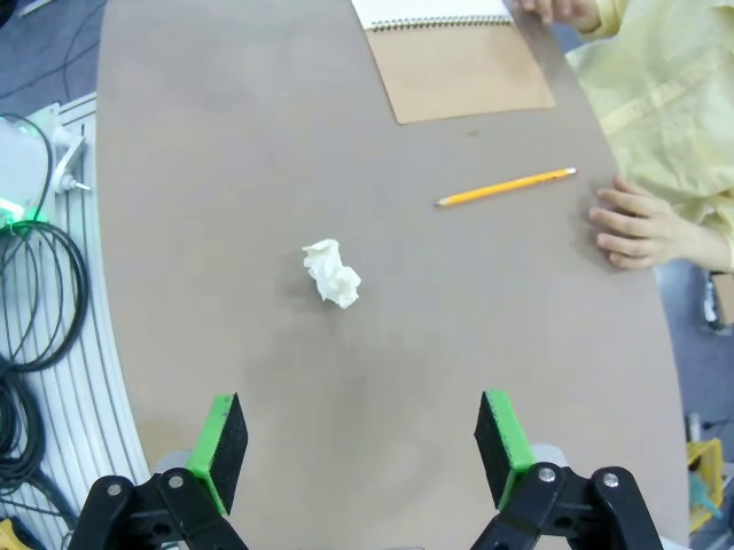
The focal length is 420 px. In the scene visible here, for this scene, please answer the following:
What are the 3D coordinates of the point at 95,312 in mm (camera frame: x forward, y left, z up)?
(487, 372, -36)

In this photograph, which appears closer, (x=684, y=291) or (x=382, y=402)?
(x=382, y=402)

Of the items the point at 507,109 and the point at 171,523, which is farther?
the point at 507,109

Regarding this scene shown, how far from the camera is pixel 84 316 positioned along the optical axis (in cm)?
48.1

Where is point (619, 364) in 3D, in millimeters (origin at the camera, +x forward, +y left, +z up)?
(401, -282, -88)

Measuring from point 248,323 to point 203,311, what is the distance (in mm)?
44

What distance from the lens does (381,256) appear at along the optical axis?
0.39 m

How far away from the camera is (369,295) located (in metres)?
0.38

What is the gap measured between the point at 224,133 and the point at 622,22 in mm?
591

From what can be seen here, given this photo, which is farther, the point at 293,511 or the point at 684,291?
the point at 684,291

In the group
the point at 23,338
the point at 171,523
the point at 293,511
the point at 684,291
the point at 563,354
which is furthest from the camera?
the point at 684,291

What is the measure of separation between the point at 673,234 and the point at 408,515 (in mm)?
421

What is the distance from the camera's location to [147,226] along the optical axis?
368 mm

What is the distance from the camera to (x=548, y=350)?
1.290 feet

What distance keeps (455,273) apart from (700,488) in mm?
1697

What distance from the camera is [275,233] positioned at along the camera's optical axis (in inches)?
15.00

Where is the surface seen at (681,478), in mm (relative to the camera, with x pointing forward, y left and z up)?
(391, -413, -253)

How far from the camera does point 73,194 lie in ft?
1.66

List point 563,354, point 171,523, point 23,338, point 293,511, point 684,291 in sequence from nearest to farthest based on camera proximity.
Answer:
point 171,523, point 293,511, point 563,354, point 23,338, point 684,291

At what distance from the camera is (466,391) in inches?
14.90

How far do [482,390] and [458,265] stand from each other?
4.83 inches

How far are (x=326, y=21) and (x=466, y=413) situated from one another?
1.511 ft

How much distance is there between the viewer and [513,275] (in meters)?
0.40
